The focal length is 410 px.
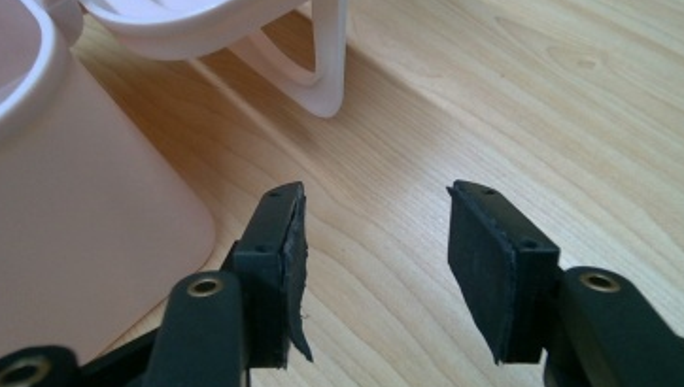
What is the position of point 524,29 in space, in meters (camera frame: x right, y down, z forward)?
(0.114, -0.103, 0.253)

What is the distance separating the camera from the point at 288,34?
0.275 meters

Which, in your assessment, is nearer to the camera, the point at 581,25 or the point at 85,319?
the point at 85,319

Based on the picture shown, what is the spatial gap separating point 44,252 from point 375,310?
128 millimetres

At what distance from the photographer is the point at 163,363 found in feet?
0.174

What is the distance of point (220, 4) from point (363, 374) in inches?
5.97

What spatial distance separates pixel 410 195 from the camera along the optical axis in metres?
0.212

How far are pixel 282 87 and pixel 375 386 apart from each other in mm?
171

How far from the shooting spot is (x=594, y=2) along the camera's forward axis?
256 millimetres

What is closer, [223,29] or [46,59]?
[46,59]

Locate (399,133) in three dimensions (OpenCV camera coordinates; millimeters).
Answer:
(32, -34, 229)

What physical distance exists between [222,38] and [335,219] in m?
0.110

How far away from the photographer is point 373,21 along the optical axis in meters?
0.271

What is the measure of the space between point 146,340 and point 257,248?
0.023 m

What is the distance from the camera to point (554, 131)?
8.60 inches

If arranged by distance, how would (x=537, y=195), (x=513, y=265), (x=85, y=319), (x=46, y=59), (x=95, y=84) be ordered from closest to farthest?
1. (x=513, y=265)
2. (x=46, y=59)
3. (x=95, y=84)
4. (x=85, y=319)
5. (x=537, y=195)

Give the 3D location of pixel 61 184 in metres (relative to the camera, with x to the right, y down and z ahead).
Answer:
(-0.082, -0.003, 0.120)

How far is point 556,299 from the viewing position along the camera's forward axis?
2.84 inches

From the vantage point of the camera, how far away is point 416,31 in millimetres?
263

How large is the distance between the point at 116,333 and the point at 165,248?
0.050 m

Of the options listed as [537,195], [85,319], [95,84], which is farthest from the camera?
[537,195]

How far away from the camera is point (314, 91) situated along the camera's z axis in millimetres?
223

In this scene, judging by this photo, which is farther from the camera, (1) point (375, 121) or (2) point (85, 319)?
(1) point (375, 121)
